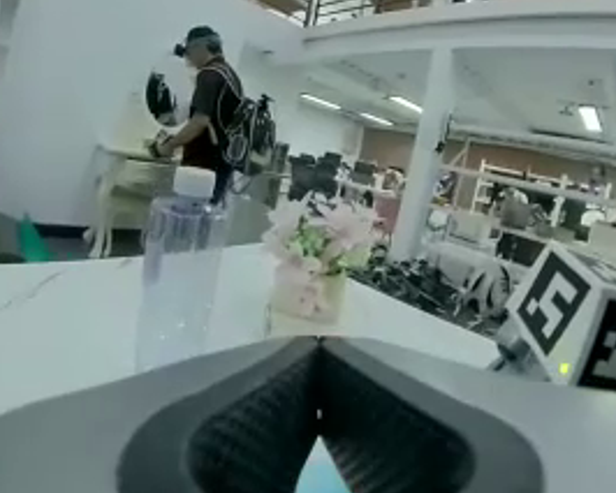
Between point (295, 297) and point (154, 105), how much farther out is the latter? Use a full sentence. The range offset of point (154, 105) beyond point (295, 297) is 1.81 metres.
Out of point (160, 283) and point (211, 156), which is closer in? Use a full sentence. Out of point (160, 283) and point (211, 156), closest to the camera is point (160, 283).
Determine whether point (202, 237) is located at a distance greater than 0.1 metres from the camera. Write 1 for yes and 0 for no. 1
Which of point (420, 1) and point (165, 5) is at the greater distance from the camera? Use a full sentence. Of point (420, 1) and point (165, 5), the one farther from the camera is point (420, 1).
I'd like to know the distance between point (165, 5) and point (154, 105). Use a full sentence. The actual distance between point (165, 5) and point (154, 105) is close to 0.77 metres.
